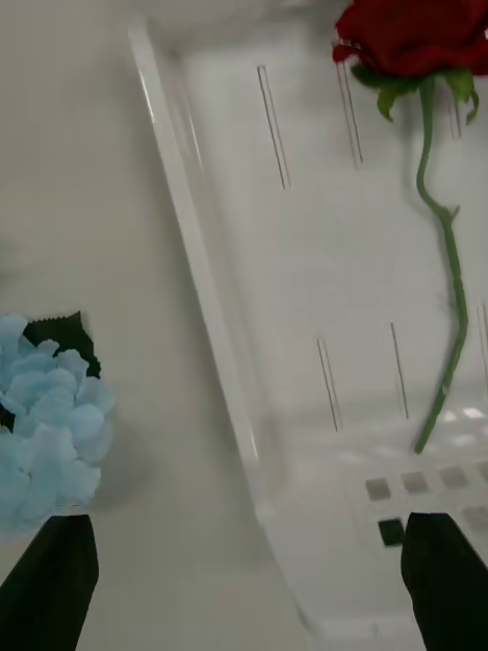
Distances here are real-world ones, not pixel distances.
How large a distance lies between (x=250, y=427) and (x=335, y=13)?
0.260 metres

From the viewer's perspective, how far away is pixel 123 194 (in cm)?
28.7

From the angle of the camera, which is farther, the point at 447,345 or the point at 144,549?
the point at 144,549

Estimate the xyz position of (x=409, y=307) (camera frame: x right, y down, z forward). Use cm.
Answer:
(11.1, -1.2, 27.4)

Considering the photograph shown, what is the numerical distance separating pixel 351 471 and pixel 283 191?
20.3 centimetres

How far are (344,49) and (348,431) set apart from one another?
24.6cm

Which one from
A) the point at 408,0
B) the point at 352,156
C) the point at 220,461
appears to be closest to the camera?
the point at 408,0

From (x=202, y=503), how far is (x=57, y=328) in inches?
7.20

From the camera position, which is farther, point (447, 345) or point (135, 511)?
point (135, 511)

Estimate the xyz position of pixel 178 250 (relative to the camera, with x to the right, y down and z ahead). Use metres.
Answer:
(-0.047, -0.054, 0.292)

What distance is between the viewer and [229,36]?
249 mm

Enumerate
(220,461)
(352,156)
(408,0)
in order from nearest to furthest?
(408,0) < (352,156) < (220,461)

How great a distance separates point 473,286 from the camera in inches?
10.47

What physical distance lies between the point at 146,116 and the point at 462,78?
192mm

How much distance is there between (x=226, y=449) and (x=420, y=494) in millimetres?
142

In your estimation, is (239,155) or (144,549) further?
(144,549)

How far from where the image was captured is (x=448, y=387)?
0.282 metres

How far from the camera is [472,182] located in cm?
25.2

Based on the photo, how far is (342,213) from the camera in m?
0.266

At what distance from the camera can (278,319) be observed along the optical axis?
284mm

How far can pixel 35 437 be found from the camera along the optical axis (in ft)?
0.874

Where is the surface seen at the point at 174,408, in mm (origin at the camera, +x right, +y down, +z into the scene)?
(-55, 65, 320)

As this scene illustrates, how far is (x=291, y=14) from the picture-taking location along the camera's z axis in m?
0.243
